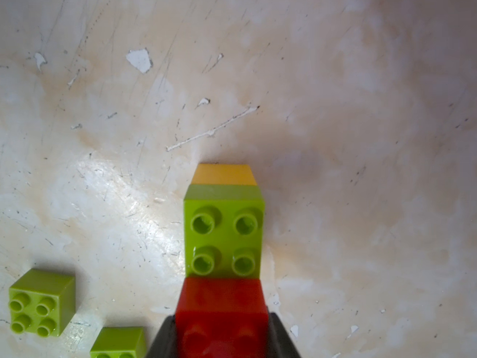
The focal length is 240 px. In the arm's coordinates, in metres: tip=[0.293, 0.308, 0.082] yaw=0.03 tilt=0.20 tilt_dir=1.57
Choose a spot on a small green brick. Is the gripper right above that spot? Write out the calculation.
Small green brick: pixel (43, 293)
Where the gripper would land: (219, 328)
Gap right in the image: about -0.112 m
Gap up in the image: about -0.027 m (measured in the arm's xy plane; from this camera angle, the point appears above the landing spot)
Image right, in the arm's axes = (cos(yaw), sin(yaw)) = (cos(0.03), sin(0.03)) = (1.000, 0.030)
Image up, in the arm's axes = (-sin(yaw), cos(yaw)) = (-0.030, 1.000)
Move = gap right * image right + gap up * image up = -0.112 * (1.000, 0.030) + (-0.027) * (-0.030, 1.000) = (-0.111, -0.030) m
New position = tip + move = (0.293, 0.308) + (-0.111, -0.030) = (0.182, 0.278) m
Length of the move = sqrt((-0.111)^2 + (-0.030)^2) = 0.115 m
Lined up (within 0.02 m)? 0.115 >= 0.02, so no
